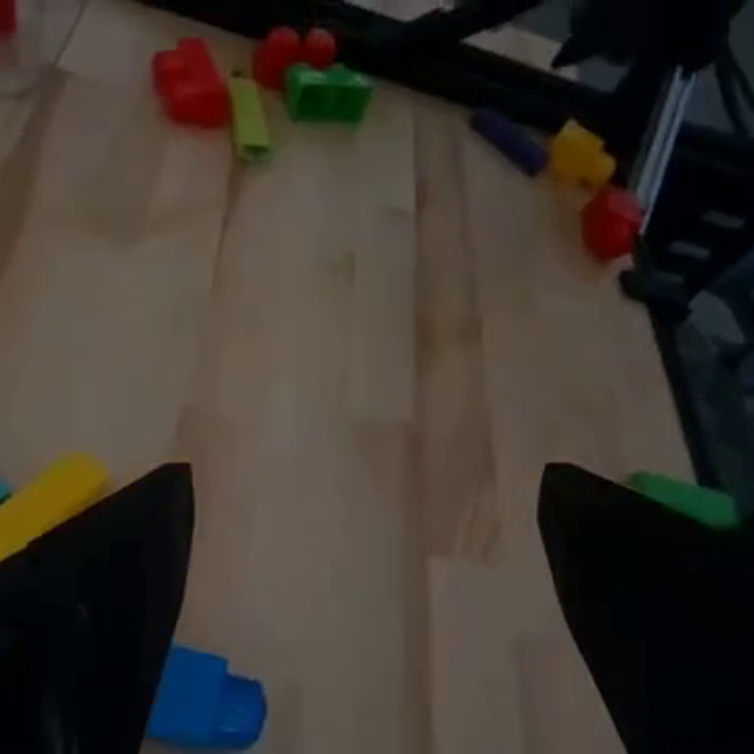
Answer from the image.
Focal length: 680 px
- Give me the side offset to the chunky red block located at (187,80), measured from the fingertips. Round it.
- 10cm left.
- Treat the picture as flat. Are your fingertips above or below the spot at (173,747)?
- Above.
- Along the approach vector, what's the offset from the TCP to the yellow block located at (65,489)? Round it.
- 17cm.
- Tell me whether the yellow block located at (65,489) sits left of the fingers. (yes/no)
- Yes.
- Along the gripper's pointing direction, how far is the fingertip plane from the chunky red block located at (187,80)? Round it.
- 42cm.
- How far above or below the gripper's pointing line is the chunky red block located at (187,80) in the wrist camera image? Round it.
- 9cm up.
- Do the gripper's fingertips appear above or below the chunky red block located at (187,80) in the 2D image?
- Below.
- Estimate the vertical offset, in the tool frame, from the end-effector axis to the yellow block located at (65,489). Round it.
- 9cm down.
